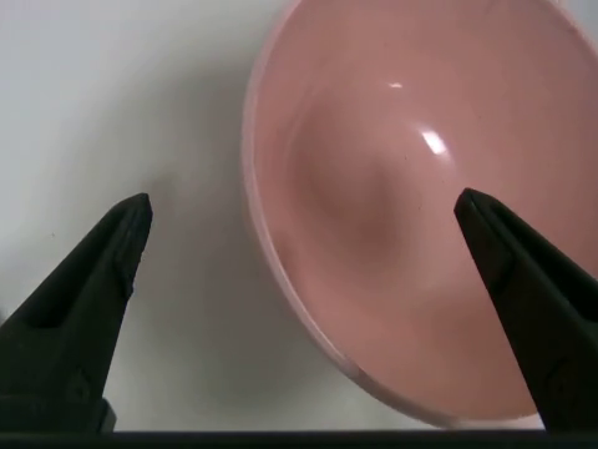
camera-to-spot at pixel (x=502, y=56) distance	15.9 centimeters
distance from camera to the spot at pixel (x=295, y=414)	16.6 centimeters
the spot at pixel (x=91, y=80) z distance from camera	15.4 centimeters
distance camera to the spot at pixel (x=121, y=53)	15.9 centimeters
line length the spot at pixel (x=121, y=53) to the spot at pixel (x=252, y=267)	10.1 centimeters
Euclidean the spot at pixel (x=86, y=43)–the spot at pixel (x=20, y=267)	8.9 centimeters
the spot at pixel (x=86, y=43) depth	15.5 centimeters
